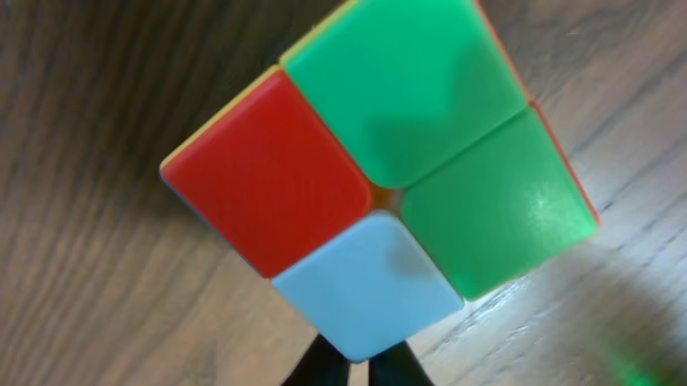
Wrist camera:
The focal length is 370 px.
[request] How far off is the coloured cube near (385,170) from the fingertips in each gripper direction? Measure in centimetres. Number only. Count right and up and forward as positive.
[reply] 0.5, 4.9, -1.1
